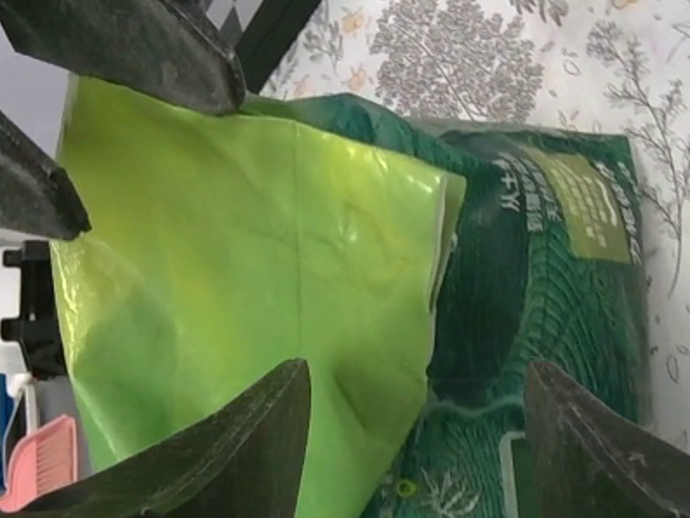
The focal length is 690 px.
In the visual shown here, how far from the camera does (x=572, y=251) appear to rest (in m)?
0.205

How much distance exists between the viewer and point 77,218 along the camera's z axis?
11.5 centimetres

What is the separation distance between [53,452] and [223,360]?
0.698m

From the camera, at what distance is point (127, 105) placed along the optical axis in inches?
6.48

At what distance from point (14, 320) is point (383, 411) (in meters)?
0.324

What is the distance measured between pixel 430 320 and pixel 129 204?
0.083m

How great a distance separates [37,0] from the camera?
150mm

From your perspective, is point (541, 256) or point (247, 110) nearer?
point (247, 110)

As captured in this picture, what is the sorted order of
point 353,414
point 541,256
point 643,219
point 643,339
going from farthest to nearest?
1. point 643,219
2. point 643,339
3. point 541,256
4. point 353,414

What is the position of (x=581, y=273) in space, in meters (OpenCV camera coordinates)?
(0.073, 0.005, 0.205)

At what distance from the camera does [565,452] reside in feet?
0.333

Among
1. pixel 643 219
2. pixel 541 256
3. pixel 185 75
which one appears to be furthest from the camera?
pixel 643 219

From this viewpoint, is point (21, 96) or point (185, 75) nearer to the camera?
point (185, 75)

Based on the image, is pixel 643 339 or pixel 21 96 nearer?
pixel 643 339

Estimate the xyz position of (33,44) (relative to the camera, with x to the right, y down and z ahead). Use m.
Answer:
(-0.069, -0.048, 0.162)

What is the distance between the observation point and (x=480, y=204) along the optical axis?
191mm

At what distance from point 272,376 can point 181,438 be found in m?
0.035

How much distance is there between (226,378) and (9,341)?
286mm

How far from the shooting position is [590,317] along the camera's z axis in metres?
0.204

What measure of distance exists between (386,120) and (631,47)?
163mm

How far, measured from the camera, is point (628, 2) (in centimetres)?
29.4

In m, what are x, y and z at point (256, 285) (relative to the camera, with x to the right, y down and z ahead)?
(-0.020, 0.006, 0.159)

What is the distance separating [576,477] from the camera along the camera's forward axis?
9.5cm
